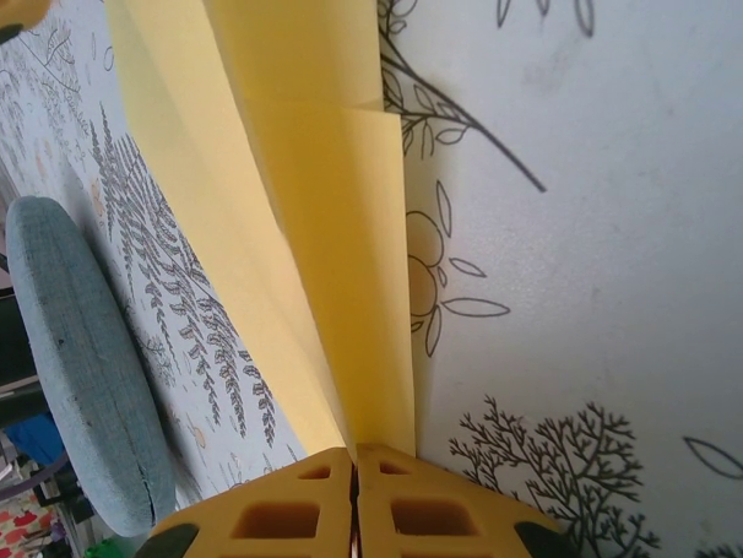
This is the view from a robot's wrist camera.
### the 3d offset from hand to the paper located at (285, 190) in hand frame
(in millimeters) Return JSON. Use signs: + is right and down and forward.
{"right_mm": -12, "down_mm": -52, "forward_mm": 9}

